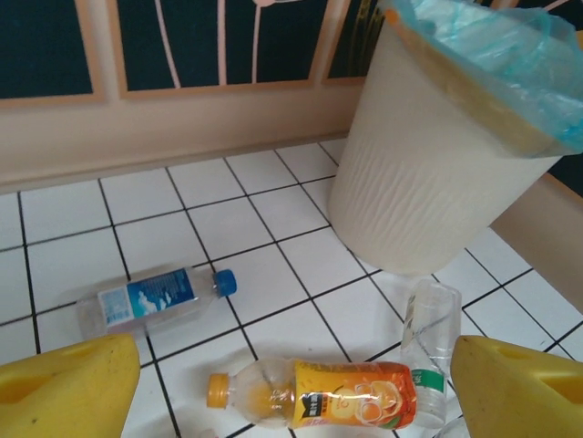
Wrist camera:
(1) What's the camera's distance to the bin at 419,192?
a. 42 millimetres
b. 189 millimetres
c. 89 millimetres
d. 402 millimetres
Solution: d.
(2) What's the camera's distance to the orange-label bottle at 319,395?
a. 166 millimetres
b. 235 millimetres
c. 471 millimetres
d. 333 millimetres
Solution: d.
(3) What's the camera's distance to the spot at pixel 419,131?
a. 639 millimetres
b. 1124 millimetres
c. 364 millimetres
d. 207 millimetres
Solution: c.
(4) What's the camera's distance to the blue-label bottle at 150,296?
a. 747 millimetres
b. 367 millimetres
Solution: b.
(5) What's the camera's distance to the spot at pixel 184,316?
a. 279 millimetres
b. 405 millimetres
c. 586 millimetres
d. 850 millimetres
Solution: b.
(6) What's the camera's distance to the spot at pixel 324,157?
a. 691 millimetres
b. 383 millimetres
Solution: a.
